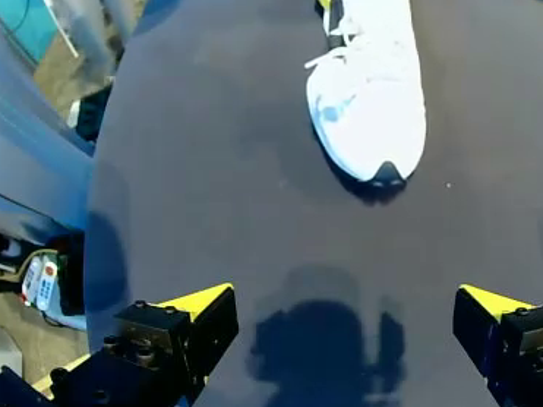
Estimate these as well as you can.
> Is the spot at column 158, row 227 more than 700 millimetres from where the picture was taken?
nope
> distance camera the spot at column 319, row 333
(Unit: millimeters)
approximately 250 millimetres
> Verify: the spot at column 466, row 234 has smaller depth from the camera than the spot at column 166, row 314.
nope
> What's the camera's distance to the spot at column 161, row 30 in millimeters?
approximately 388 millimetres
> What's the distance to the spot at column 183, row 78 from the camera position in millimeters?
approximately 350 millimetres
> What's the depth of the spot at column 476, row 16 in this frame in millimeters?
approximately 312 millimetres
